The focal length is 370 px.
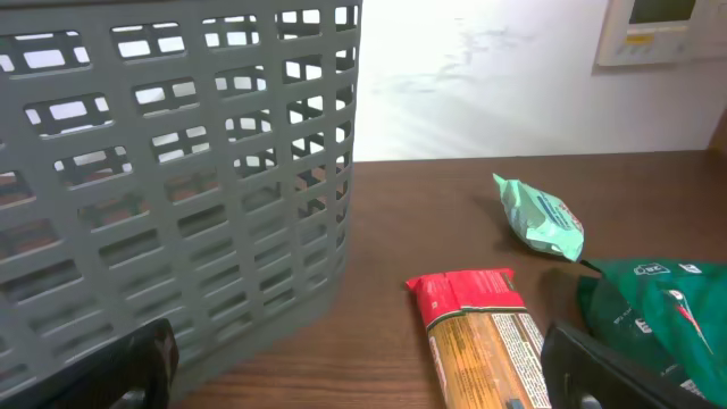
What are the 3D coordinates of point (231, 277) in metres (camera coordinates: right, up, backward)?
(-0.082, -0.048, -0.235)

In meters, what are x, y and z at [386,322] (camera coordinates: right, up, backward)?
(0.023, -0.101, -0.314)

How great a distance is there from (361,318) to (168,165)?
0.212 m

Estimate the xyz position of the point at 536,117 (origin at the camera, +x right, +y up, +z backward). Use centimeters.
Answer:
(28.2, 13.7, -58.7)

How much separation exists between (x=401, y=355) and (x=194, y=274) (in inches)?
6.52

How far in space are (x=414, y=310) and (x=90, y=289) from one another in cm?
23.7

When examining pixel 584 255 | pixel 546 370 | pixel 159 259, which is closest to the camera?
pixel 546 370

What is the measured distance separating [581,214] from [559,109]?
0.214 m

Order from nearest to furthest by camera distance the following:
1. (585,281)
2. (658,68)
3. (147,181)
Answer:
(147,181) < (585,281) < (658,68)

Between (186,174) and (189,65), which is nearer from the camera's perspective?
(189,65)

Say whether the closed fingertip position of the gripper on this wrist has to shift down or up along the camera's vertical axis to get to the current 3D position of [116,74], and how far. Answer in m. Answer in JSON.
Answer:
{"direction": "up", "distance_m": 0.084}

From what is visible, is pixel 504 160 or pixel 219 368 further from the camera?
pixel 504 160

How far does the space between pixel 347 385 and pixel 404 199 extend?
0.283 metres

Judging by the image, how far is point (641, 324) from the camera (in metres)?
0.228

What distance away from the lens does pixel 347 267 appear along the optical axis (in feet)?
1.255

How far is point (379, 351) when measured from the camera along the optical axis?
28.9cm

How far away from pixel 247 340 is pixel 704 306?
306 millimetres

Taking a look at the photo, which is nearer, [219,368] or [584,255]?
[219,368]

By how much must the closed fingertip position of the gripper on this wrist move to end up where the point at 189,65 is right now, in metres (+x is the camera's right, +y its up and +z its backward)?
(-0.070, 0.092, -0.056)

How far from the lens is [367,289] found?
35.1 cm

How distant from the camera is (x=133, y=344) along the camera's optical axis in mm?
78

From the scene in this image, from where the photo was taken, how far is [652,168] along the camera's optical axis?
553mm

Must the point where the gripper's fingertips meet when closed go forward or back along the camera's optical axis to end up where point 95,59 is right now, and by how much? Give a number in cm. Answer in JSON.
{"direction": "forward", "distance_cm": 3.8}

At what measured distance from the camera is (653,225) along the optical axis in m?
0.420

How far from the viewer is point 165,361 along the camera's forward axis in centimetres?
8.9

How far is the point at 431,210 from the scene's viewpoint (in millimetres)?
474

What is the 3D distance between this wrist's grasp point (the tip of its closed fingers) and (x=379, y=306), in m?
0.244
